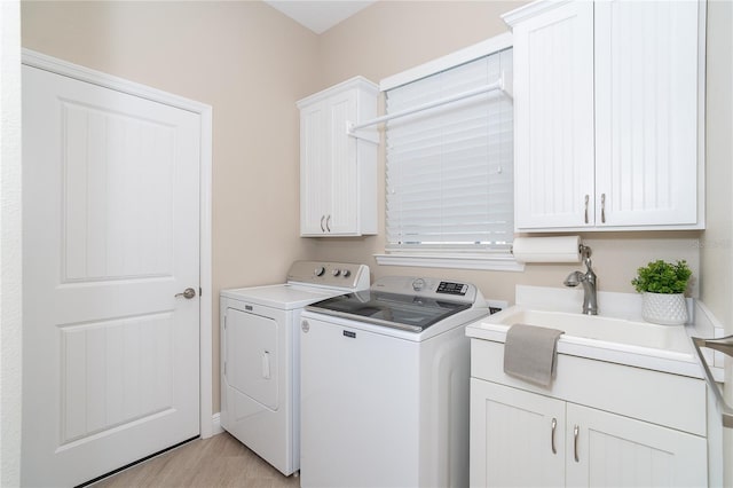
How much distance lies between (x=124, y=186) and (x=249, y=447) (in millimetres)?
1729

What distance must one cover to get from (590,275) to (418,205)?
1.12 meters

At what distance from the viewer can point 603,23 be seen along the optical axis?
1.48 meters

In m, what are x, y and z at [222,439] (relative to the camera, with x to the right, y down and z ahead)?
(-0.96, 1.30, 2.33)

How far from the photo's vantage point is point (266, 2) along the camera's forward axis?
8.81ft

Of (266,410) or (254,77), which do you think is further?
(254,77)

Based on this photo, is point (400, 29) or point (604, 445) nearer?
point (604, 445)

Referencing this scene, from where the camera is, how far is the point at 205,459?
210 centimetres

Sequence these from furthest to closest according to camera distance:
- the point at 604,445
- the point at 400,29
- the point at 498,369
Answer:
the point at 400,29 → the point at 498,369 → the point at 604,445

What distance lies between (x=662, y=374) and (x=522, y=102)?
1.26 metres

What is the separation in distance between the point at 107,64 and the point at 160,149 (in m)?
0.50

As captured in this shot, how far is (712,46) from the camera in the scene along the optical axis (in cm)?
121

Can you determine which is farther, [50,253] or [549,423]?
[50,253]

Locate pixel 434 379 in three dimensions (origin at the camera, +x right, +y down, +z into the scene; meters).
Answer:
(0.29, 0.58, 1.48)

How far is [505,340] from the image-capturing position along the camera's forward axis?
4.49ft

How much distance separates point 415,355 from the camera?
55.2 inches

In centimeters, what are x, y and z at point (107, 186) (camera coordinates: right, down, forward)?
(-144, -32, 194)

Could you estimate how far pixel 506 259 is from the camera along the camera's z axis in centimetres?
197

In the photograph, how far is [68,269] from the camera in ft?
5.96

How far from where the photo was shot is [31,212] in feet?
5.55

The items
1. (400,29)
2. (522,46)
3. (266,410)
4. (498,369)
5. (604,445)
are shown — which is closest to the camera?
(604,445)

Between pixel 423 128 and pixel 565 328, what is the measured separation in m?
1.50

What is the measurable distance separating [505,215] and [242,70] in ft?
6.94
